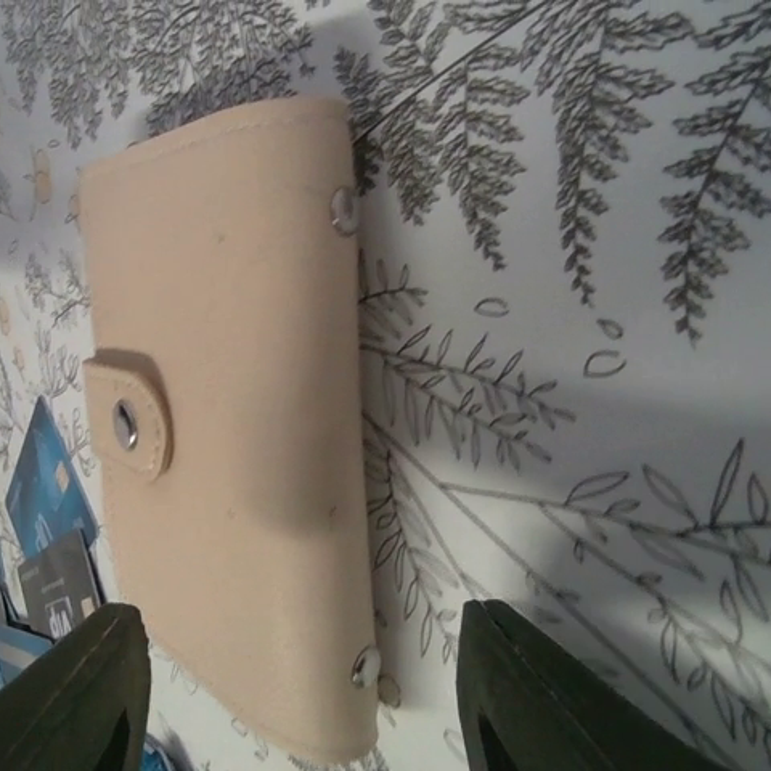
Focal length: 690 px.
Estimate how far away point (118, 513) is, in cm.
15.7
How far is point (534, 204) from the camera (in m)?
0.085
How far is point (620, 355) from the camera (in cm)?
8.0
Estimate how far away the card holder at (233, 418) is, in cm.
11.9
